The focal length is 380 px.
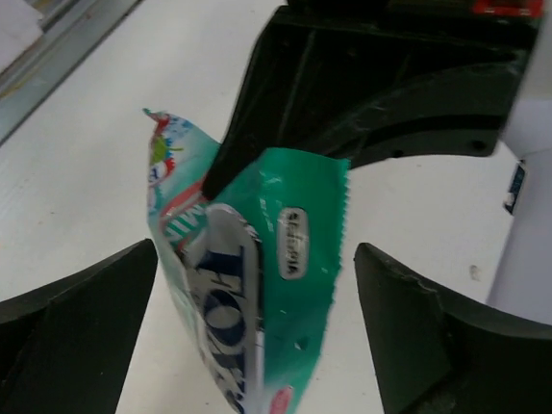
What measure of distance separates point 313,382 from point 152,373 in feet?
0.67

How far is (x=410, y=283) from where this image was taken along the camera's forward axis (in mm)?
102

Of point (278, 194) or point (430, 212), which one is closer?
point (278, 194)

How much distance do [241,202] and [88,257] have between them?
31.3 centimetres

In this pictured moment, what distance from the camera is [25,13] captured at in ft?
1.22

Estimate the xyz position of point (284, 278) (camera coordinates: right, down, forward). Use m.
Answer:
(0.003, 0.024, 0.125)

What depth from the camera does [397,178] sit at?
0.59 metres

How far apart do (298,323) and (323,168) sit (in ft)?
0.18

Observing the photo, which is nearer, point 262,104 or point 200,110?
point 262,104

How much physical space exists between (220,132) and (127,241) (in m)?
0.17

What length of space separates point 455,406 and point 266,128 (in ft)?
0.39

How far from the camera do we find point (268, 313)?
0.13 metres

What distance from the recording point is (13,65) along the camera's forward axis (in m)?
0.36

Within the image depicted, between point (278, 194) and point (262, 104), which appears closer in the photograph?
point (278, 194)

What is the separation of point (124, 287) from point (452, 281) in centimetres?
61.6

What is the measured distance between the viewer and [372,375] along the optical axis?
1.726ft

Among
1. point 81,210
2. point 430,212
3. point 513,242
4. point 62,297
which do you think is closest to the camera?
point 62,297

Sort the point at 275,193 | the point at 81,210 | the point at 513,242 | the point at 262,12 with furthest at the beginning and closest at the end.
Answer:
the point at 513,242 → the point at 262,12 → the point at 81,210 → the point at 275,193

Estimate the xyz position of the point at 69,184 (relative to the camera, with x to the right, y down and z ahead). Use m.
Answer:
(-0.208, -0.023, 0.375)

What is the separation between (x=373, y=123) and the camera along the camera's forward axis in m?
0.15

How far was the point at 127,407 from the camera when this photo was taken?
37.6 centimetres

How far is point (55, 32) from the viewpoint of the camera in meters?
0.39

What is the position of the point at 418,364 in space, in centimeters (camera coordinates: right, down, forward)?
(3.4, 3.8, 9.0)
